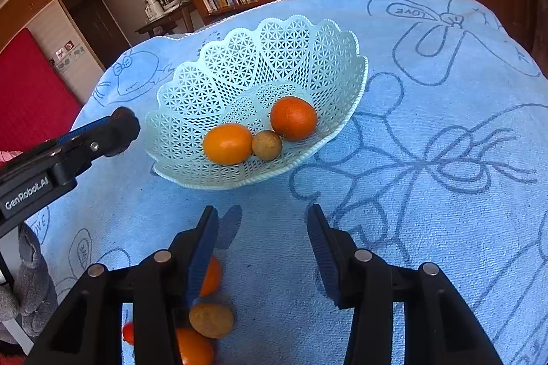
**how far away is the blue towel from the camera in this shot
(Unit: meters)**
0.124 meters

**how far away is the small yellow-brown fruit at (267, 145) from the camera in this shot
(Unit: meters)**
0.189 meters

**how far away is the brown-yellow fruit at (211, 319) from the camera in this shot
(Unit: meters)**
0.114 meters

